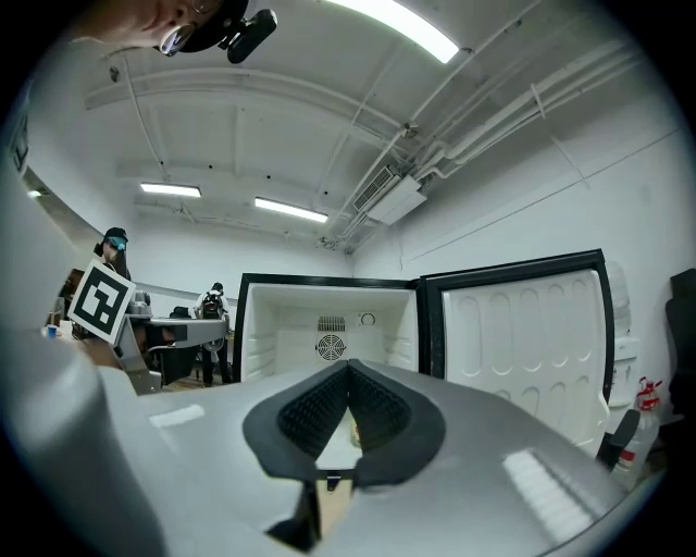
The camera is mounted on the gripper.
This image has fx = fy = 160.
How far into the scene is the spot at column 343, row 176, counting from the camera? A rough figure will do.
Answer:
approximately 259 cm
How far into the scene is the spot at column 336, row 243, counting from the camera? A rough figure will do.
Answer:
approximately 415 cm
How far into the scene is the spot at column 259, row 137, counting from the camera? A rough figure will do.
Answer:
approximately 177 cm
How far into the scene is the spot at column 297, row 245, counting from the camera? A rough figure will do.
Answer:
approximately 402 cm
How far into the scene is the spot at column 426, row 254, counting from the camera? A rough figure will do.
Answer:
approximately 241 cm
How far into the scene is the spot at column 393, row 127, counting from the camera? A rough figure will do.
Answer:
approximately 175 cm
